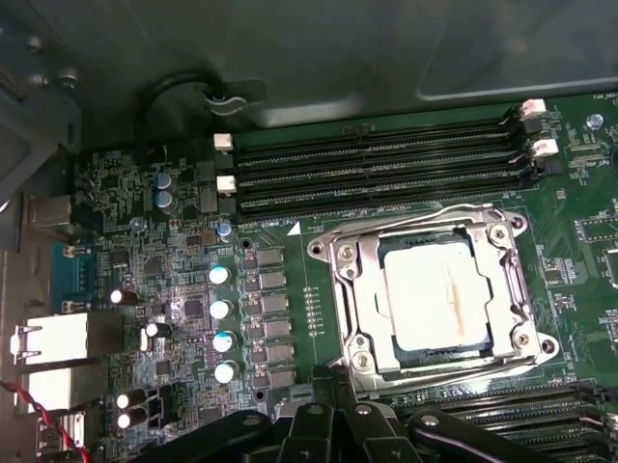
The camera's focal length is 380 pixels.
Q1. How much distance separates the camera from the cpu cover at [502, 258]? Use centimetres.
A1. approx. 16.9 cm

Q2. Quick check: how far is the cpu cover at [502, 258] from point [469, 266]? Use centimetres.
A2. approx. 1.6 cm

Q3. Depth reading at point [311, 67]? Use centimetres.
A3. approx. 15.5 cm

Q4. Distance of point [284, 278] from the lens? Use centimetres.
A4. approx. 16.7 cm

